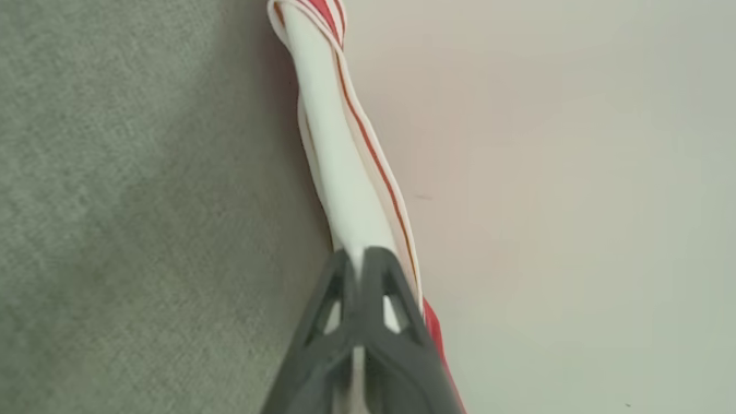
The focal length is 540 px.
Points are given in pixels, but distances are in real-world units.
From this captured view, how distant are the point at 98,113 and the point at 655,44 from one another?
1.661 feet

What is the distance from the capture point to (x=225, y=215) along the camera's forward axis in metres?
0.17

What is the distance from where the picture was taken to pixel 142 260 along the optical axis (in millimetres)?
136

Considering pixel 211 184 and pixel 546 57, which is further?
pixel 546 57

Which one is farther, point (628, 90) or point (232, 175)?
point (628, 90)

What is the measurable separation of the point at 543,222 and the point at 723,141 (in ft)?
0.61

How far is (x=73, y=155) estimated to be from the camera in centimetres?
12.1

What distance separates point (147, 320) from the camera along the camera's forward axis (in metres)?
0.13

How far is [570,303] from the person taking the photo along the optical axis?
63.8 cm

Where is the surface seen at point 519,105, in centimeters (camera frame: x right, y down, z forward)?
(15.1, -10.1, 53.7)

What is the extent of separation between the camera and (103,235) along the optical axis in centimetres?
12.5

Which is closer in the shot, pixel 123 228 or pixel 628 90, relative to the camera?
pixel 123 228

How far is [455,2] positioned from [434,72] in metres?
0.07

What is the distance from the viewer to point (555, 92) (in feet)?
1.73

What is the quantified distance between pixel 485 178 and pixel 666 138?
179mm

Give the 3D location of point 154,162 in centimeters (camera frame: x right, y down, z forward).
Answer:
(-5.9, -1.2, 14.6)

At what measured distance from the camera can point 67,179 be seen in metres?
0.12
